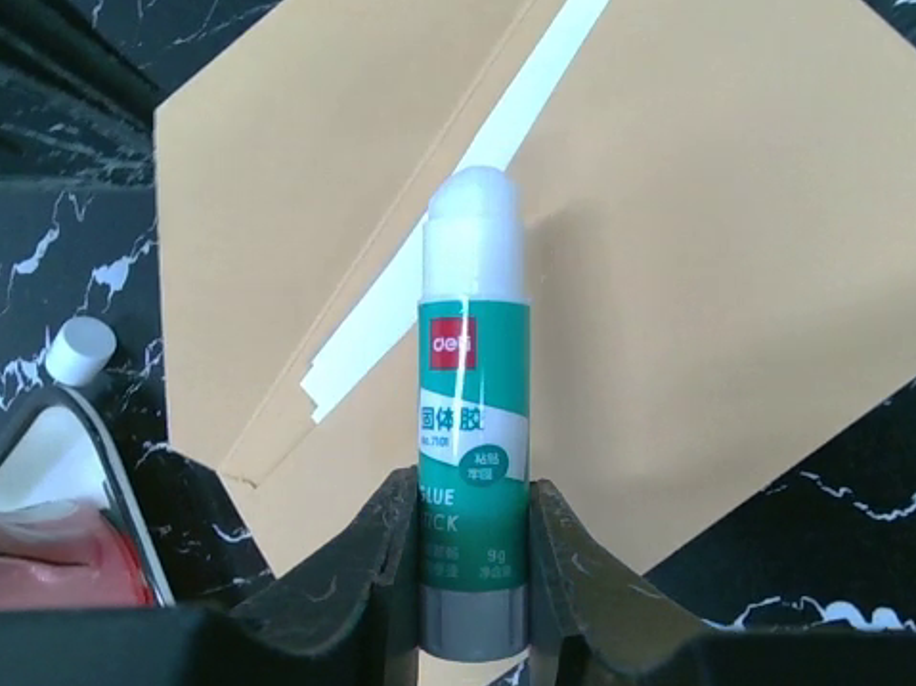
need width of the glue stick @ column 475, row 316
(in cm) 2 cm
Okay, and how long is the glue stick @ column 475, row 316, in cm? 8 cm
